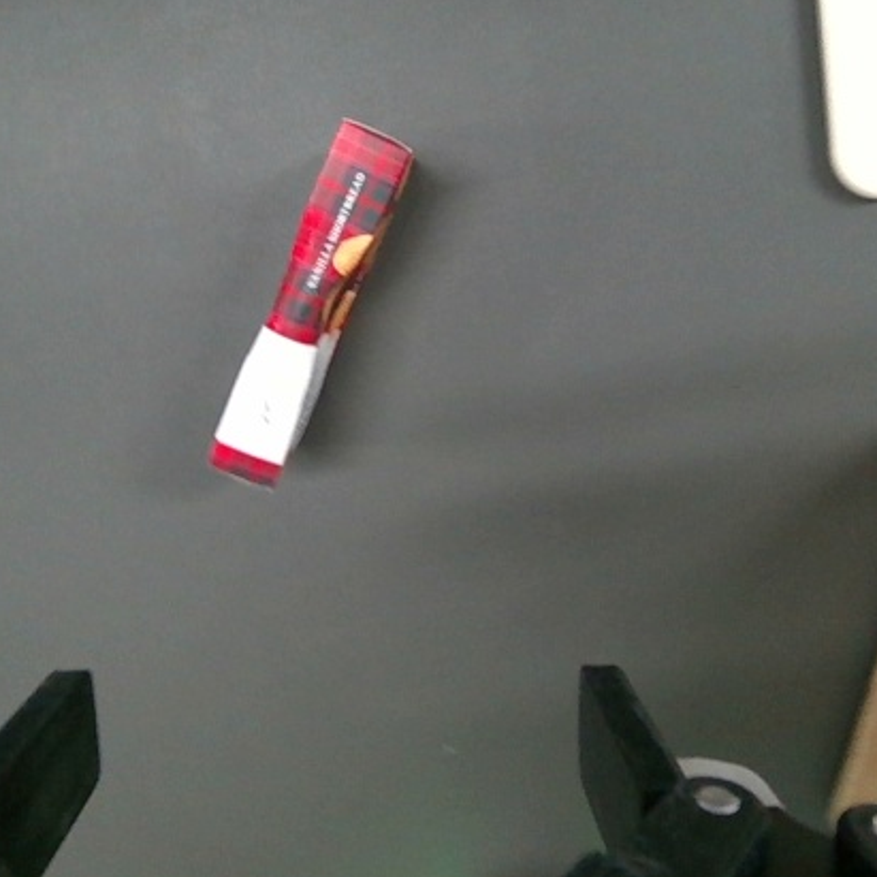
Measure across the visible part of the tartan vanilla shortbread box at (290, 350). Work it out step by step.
Actual size: about 20.7 cm
Opposite edges: (239, 476), (381, 132)
Size in the image = sqrt((381 - 239)^2 + (476 - 132)^2) = 372 px
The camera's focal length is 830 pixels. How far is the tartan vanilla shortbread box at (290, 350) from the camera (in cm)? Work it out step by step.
Distance from the camera = focal length * actual size / size in the image = 830 * 20.7 / 372 = 46.2 cm
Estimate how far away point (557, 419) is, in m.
0.574
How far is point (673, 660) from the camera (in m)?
0.615
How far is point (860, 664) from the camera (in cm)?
61.4
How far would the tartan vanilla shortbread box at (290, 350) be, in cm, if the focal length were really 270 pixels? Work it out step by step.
Distance from the camera = focal length * actual size / size in the image = 270 * 20.7 / 372 = 15.0 cm
